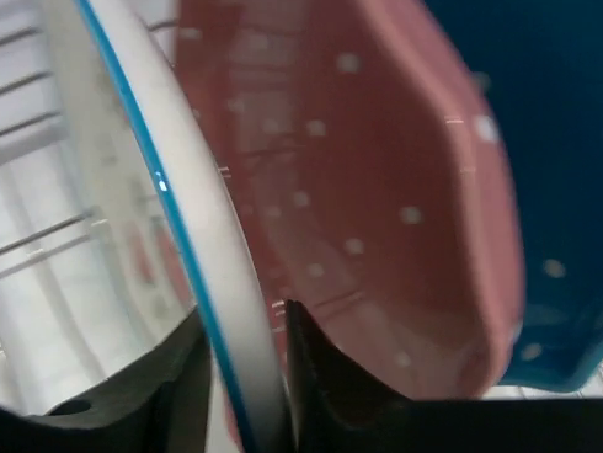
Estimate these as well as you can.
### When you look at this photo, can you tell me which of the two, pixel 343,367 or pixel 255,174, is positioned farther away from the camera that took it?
pixel 255,174

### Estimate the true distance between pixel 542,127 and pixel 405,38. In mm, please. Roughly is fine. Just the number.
65

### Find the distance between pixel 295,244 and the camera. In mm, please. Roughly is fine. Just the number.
210

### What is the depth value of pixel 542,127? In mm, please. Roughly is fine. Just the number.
147

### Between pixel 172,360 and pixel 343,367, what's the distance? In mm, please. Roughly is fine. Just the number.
34

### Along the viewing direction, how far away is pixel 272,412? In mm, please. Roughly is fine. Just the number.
91

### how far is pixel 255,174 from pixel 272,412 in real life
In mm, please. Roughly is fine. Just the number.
138

